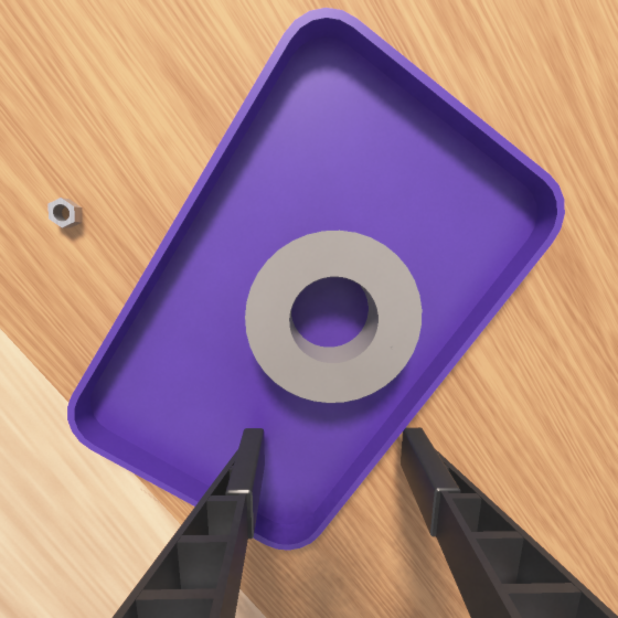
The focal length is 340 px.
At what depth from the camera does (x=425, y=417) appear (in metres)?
0.16

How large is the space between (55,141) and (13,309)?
0.07 meters

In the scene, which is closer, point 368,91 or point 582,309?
point 368,91

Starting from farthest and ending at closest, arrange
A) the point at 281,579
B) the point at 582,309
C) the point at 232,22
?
the point at 281,579 > the point at 582,309 > the point at 232,22

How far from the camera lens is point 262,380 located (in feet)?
0.48

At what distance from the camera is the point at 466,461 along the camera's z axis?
0.528 feet

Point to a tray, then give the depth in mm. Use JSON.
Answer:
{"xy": [273, 188], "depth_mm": 132}

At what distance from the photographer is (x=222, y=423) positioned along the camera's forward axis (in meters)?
0.15

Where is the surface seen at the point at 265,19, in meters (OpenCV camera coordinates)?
(-0.016, -0.104, 0.123)

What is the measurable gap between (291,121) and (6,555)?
23.9 centimetres

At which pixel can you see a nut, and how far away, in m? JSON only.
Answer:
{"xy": [57, 215], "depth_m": 0.133}

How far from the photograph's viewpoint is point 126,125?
12.9 centimetres

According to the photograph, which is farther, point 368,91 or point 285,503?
point 285,503

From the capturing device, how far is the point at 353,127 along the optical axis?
128 mm

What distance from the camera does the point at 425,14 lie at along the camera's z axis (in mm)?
124

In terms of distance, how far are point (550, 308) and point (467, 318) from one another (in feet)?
0.12

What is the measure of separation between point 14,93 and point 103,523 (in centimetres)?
18.6

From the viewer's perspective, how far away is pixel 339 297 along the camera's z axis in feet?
0.46

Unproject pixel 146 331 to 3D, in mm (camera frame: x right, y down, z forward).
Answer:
(-67, 9, 142)
